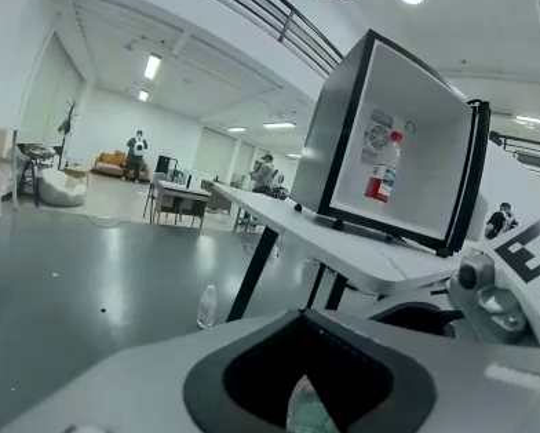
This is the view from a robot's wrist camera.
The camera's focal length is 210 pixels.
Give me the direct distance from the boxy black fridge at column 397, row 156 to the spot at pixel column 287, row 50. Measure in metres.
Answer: about 3.17 m
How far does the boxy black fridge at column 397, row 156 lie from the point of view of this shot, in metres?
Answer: about 0.46 m
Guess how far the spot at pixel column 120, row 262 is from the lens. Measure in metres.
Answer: about 1.42 m
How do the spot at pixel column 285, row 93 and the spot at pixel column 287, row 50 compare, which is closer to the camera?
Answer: the spot at pixel column 287, row 50
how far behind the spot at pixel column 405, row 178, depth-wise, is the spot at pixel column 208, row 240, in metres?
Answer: about 1.84 m
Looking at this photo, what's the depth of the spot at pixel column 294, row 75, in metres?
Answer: about 2.79 m
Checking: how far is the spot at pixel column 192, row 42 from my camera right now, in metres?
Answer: about 2.46 m
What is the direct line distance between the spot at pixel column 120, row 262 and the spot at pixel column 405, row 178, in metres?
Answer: about 1.87 m
